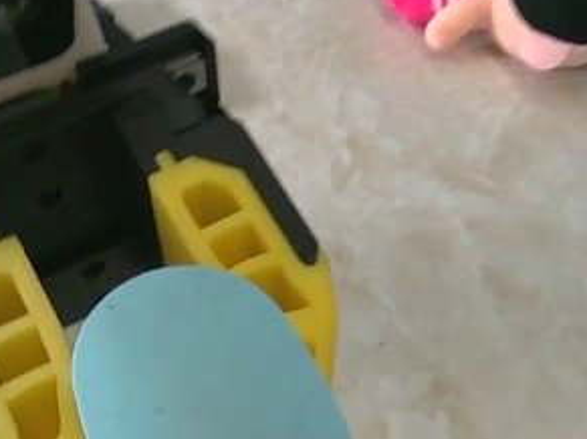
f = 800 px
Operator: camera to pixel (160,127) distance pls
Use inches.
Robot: Around 6.8 inches.
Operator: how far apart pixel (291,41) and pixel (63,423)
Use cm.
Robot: Around 49.1 centimeters.
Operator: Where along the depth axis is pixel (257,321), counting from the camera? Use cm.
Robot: Around 14.0 centimeters.
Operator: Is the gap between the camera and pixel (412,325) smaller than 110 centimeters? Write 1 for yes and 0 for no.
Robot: 1
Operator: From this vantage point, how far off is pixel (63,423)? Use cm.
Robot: Around 14.1 centimeters.
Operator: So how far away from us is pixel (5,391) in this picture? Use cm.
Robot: Around 14.2 centimeters.
